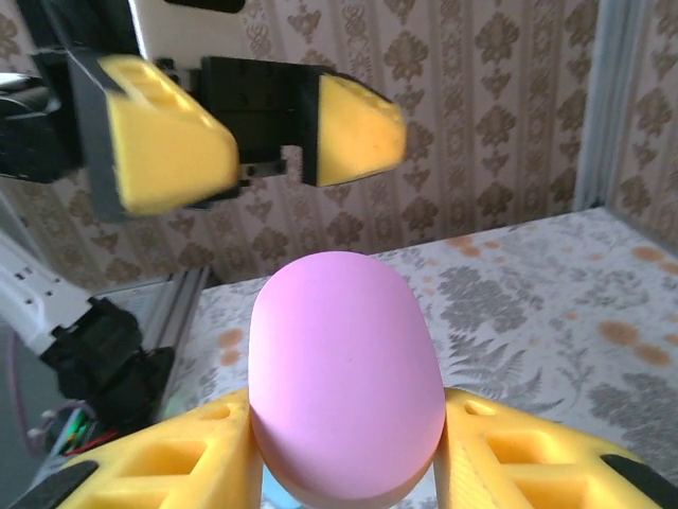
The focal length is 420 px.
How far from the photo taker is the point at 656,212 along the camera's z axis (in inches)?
25.50

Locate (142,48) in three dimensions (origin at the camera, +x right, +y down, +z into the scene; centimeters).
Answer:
(-8.8, -9.1, 18.1)

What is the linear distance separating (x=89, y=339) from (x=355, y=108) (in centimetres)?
38.0

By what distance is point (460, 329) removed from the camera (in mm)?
530

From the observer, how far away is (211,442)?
6.9cm

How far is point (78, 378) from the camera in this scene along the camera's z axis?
0.422 meters

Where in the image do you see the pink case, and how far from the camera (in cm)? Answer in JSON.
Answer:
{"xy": [345, 371], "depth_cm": 8.1}

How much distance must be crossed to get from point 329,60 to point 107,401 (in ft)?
1.779

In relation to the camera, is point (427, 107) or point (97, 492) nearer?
point (97, 492)

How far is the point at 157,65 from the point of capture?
181mm

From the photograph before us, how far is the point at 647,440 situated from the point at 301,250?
57.3 centimetres

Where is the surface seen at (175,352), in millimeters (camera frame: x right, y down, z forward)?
(-236, 139, 584)

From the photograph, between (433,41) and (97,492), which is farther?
(433,41)

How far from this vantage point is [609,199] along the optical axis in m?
0.744

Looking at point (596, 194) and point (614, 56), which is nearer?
point (614, 56)

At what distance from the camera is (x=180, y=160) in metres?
0.127

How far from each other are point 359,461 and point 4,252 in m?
0.440

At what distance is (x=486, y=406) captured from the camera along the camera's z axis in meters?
0.081
